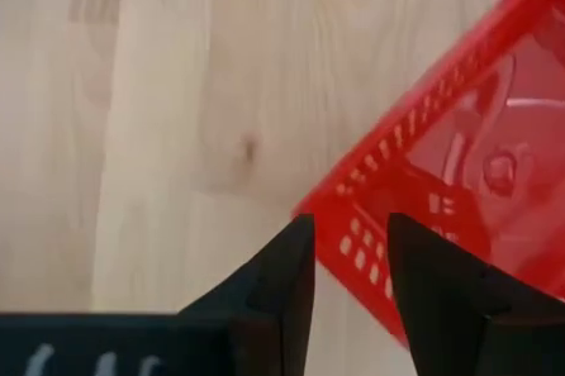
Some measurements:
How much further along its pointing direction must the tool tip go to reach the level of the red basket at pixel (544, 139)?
Counting only the direction the gripper points, the red basket at pixel (544, 139) is ahead of the jaw tips by 66 millimetres.

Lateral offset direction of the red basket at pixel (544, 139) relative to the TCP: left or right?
Compared with the jaws, the red basket at pixel (544, 139) is off to the right.

